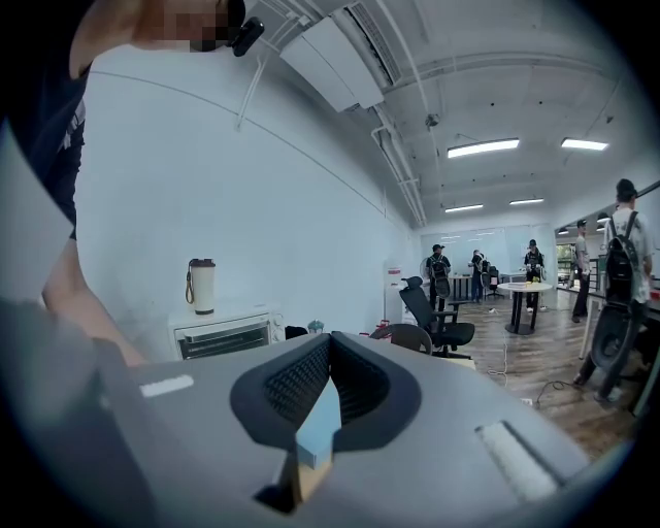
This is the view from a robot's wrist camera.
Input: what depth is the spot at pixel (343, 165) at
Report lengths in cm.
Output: About 172.0 cm.
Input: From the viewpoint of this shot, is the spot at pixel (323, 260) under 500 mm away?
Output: no
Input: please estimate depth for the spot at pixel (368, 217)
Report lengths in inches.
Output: Maybe 86.6 in.
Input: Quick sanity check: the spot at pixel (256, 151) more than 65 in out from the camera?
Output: no
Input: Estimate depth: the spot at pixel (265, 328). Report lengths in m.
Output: It's roughly 0.559 m from the lens.
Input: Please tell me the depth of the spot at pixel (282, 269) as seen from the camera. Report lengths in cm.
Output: It's about 97.7 cm away.
